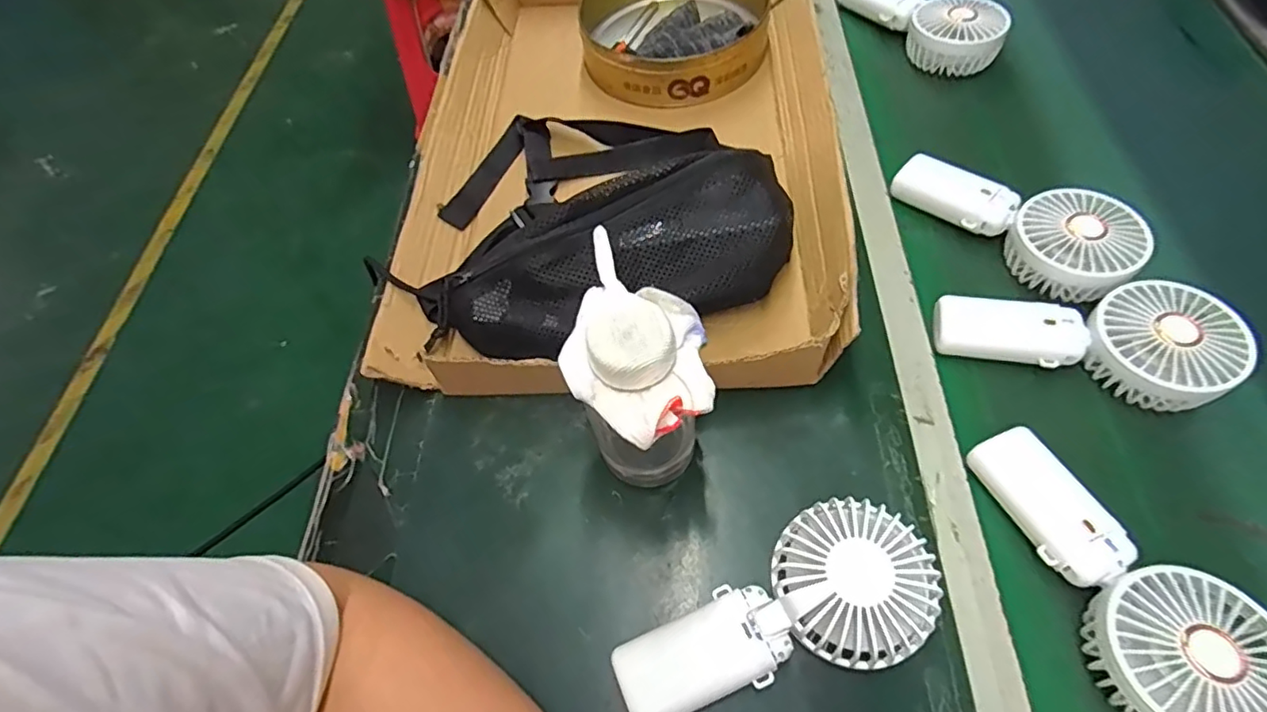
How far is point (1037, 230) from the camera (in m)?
0.45
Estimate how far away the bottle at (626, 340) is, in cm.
33.9
